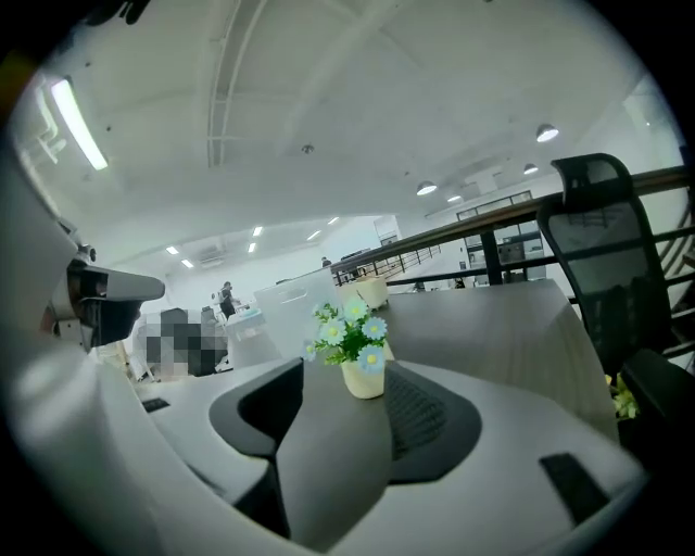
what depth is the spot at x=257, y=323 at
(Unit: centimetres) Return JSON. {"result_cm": 165.9}
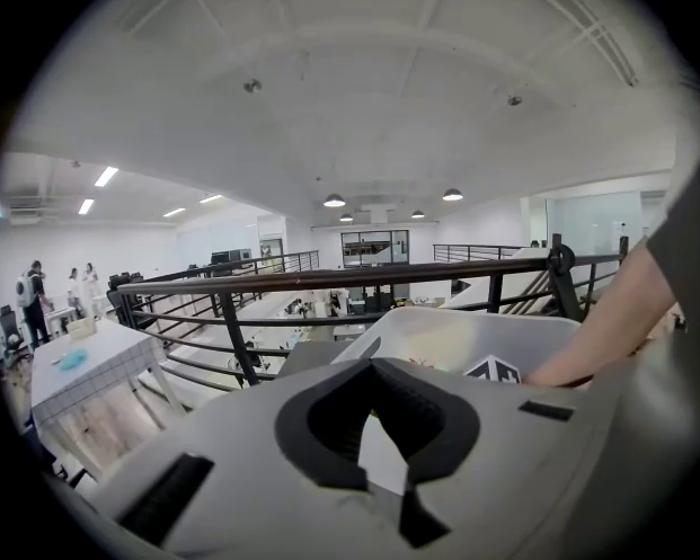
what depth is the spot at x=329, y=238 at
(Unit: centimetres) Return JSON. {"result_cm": 707.3}
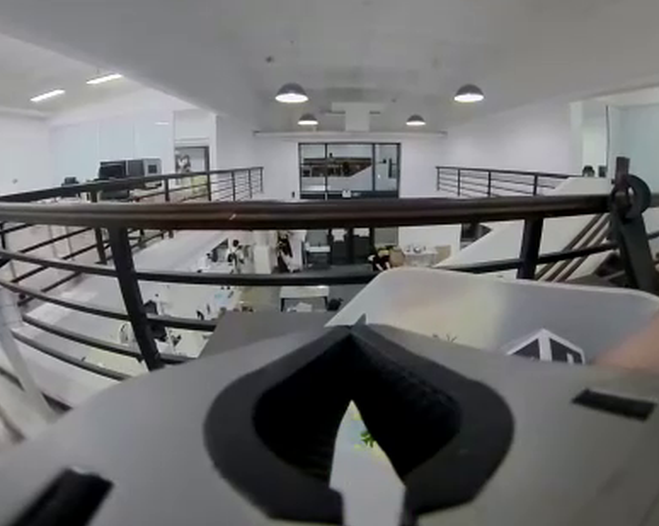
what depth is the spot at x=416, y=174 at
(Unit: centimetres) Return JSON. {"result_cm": 652.5}
